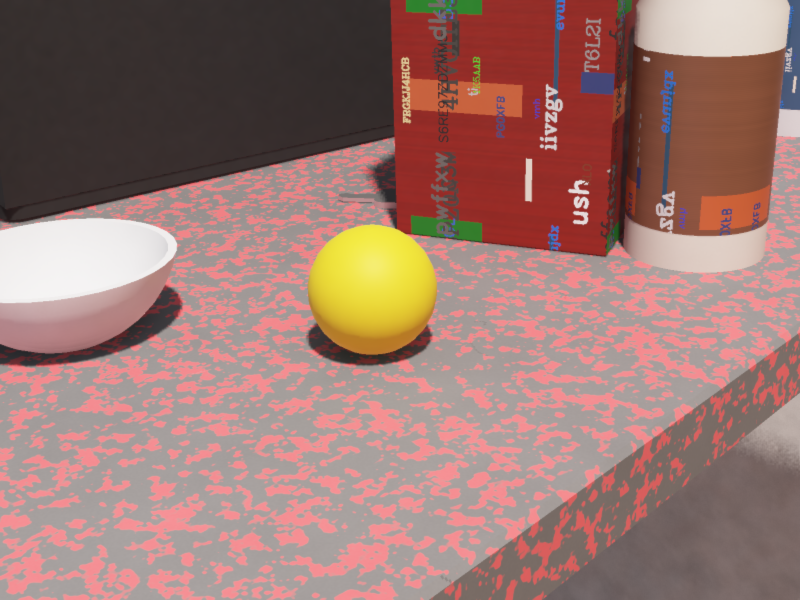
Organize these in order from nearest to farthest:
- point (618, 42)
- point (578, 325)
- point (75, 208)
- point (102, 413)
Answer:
point (102, 413), point (578, 325), point (618, 42), point (75, 208)

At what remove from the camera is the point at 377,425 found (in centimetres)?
33.3

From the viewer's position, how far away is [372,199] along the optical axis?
0.53 meters

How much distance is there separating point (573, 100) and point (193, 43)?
0.20 meters

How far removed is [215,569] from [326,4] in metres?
0.38

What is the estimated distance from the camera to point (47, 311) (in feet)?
1.17

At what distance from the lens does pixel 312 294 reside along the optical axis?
364 millimetres

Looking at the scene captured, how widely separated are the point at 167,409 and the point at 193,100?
9.63 inches

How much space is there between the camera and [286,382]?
1.182 ft

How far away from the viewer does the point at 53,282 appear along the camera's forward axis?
1.386ft

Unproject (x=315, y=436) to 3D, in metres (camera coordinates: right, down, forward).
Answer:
(-0.025, 0.040, 0.328)

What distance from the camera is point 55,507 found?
0.30 metres

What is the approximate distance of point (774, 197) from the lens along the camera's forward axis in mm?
523

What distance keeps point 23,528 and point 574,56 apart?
0.867 ft

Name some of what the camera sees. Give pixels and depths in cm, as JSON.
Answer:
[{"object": "laptop", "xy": [180, 93], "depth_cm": 54.4}]

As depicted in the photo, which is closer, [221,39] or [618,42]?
[618,42]

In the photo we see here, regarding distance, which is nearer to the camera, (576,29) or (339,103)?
(576,29)

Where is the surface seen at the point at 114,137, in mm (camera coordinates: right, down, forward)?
(-134, -76, 530)
